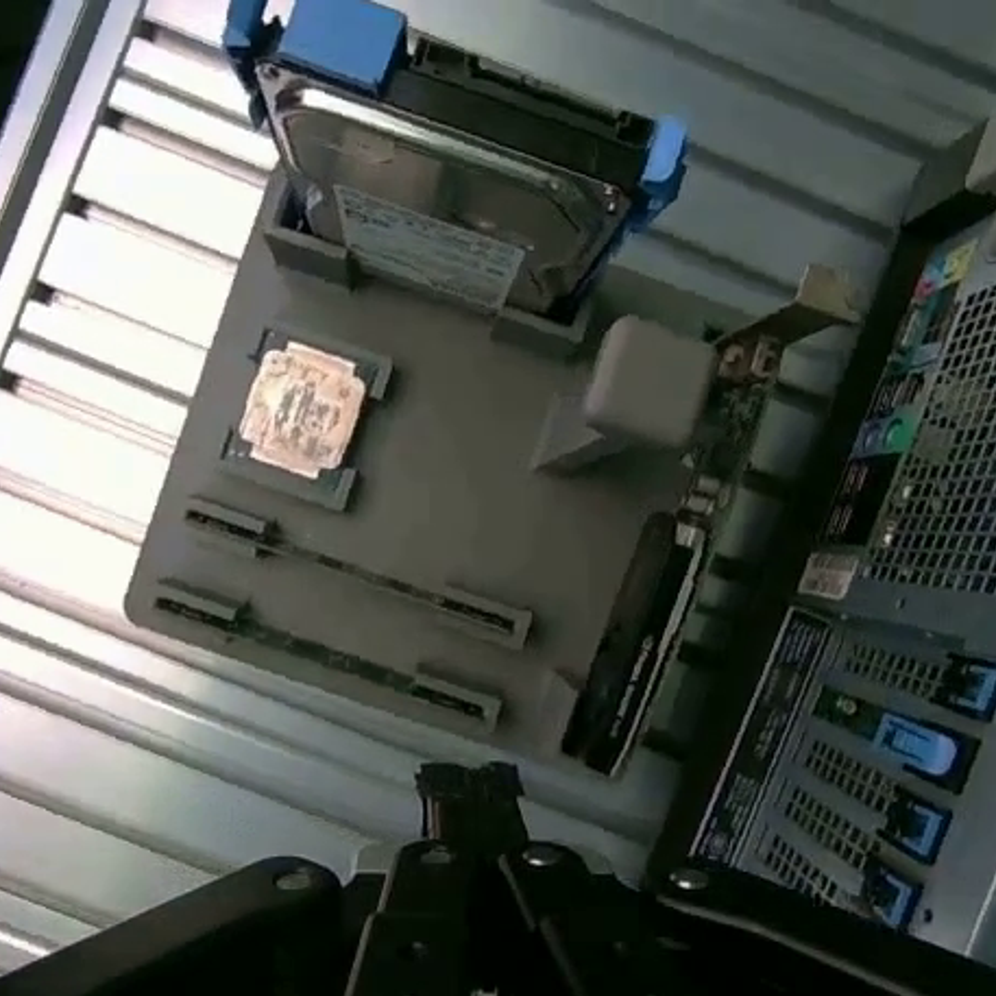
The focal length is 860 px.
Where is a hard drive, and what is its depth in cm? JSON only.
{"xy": [469, 184], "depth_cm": 22.7}
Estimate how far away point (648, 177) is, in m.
0.201
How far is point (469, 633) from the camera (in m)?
0.355
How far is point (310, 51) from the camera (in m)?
0.203
